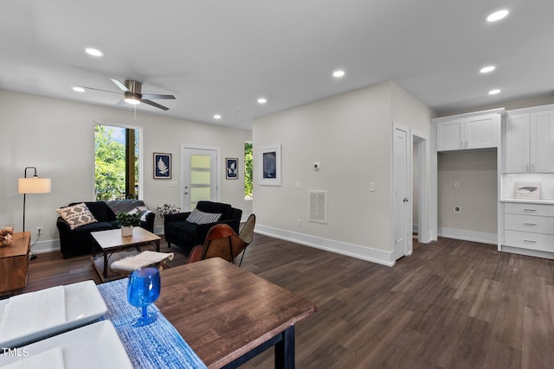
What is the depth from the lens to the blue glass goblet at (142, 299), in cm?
77.5
